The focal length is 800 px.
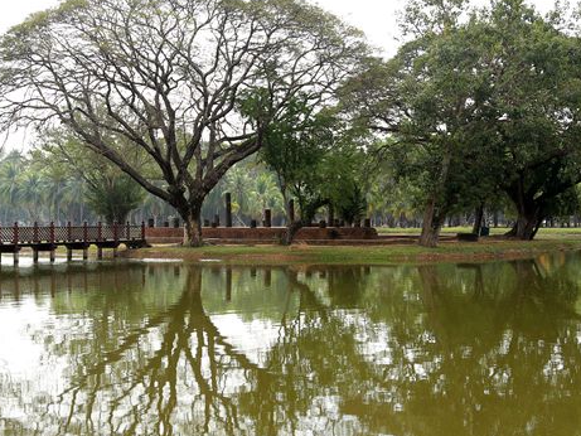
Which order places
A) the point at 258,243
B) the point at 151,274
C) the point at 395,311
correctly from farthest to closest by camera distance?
the point at 258,243 → the point at 151,274 → the point at 395,311

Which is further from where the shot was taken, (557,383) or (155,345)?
(155,345)

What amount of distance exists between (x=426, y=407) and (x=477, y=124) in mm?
36504

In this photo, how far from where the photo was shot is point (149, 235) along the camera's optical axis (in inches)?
2290

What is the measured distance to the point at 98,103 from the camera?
53729 mm

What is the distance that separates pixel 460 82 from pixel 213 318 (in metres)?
26.5

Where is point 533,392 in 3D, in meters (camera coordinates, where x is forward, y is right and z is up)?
(10.96, 3.28, -2.36)

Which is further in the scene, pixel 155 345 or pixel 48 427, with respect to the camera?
pixel 155 345

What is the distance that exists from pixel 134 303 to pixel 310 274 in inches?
517

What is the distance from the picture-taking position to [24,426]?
914 centimetres

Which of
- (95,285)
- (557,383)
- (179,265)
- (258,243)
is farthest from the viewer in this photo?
(258,243)

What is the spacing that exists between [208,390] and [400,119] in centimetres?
3937

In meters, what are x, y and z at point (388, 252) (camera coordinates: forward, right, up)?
(41.80, 5.07, -1.81)

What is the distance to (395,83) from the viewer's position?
46.0m

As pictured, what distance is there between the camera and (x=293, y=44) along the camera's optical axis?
4311 centimetres

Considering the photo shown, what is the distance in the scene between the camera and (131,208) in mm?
59158

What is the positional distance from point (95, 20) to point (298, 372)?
1283 inches

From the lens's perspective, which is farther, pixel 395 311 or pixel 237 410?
pixel 395 311

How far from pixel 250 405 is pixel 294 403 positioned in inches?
22.7

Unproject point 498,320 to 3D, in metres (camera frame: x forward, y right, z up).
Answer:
(18.30, 4.67, -2.32)

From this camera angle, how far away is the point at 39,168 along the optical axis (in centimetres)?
6699

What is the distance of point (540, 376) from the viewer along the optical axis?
12.0 metres

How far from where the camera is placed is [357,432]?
29.6 ft
